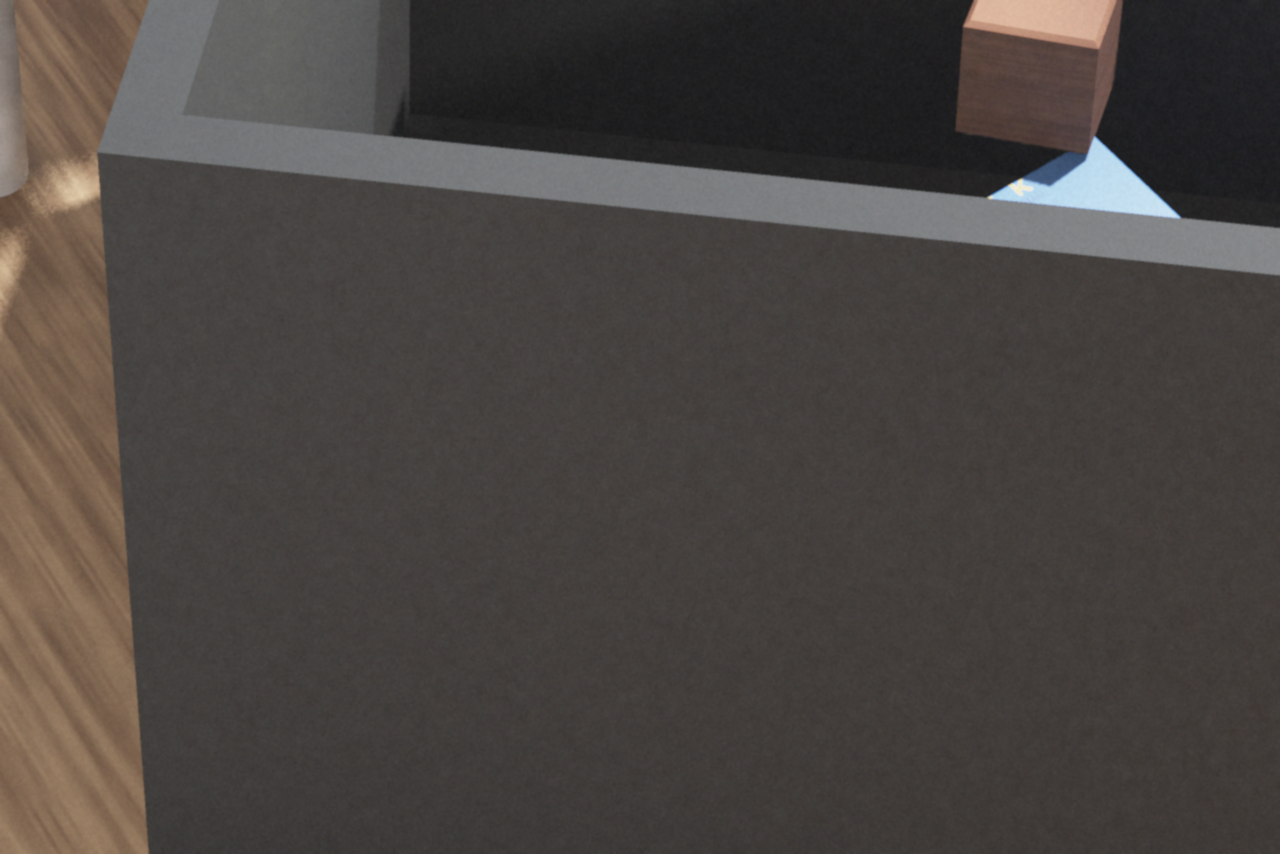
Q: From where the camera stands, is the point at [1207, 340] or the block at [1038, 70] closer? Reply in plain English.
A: Closer: the point at [1207, 340]
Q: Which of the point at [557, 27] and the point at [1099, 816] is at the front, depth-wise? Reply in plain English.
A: The point at [1099, 816], I think.
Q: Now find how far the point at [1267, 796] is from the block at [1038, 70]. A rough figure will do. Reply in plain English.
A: It's about 22 cm.
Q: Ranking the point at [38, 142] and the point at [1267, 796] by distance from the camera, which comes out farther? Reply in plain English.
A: The point at [38, 142], I'd say.
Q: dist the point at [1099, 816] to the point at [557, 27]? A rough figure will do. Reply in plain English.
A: Around 33 cm, point to point.
